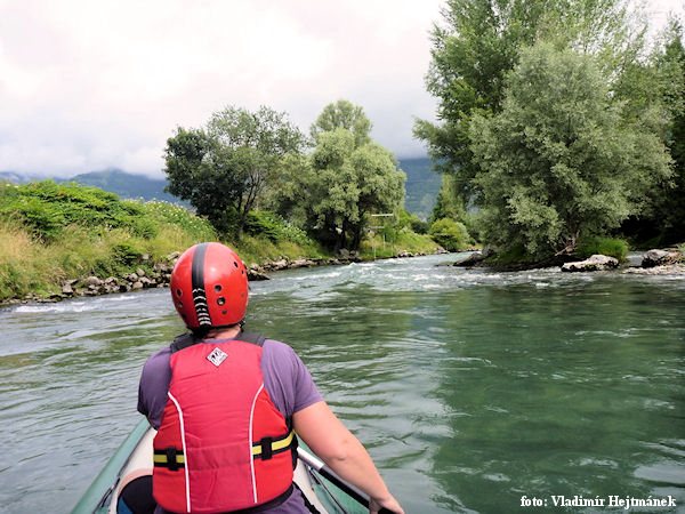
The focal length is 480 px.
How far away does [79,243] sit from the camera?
17.6m

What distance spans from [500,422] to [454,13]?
24.9 meters

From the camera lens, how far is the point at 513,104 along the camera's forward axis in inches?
723

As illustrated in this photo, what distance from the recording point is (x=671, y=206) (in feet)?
88.4

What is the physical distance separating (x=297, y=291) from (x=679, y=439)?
12243mm

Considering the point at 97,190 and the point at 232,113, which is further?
the point at 232,113

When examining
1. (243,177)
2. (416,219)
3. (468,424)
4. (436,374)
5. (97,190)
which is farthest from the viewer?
(416,219)

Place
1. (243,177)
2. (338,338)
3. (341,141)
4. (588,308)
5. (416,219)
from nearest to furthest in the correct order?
(338,338) < (588,308) < (243,177) < (341,141) < (416,219)

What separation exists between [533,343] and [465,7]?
22.3m

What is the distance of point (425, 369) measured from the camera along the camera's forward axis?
5.61m

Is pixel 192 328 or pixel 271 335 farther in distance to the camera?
pixel 271 335

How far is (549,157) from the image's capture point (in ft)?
57.2

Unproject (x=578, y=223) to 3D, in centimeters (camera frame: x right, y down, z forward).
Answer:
(913, -130, 1847)

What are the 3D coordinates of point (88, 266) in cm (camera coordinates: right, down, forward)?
(-897, 34, 1683)

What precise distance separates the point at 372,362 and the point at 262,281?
14835mm

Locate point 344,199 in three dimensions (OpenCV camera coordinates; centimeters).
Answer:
(12, -417, 3447)

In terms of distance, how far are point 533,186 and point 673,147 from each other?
15.1 metres

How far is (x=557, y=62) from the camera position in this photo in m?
17.2

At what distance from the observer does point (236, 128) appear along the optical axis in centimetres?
2977

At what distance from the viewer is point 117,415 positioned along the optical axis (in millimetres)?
4680

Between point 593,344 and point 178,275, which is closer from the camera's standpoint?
point 178,275

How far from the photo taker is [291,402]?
66.5 inches

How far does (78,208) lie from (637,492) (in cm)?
2142
